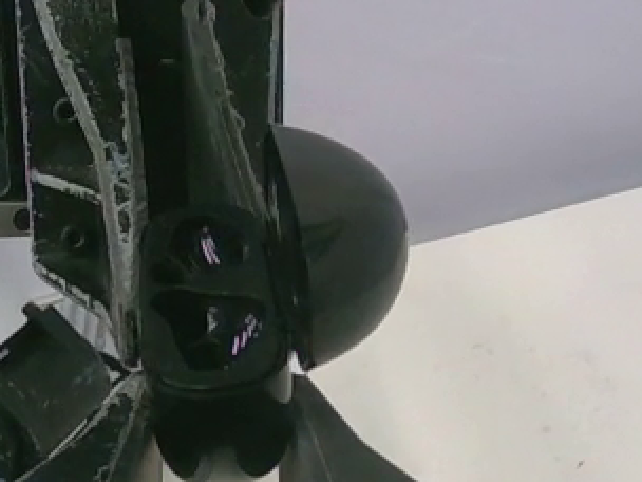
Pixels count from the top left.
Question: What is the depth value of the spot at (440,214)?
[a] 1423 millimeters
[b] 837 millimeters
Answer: [b] 837 millimeters

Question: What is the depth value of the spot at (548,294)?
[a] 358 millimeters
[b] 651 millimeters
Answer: [b] 651 millimeters

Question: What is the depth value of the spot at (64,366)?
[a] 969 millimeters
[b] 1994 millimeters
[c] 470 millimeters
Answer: [c] 470 millimeters

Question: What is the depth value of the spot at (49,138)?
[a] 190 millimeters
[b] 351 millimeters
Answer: [a] 190 millimeters

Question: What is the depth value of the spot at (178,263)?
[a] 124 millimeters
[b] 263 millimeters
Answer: [a] 124 millimeters

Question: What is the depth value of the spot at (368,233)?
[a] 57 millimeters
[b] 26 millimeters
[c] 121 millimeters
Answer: [c] 121 millimeters

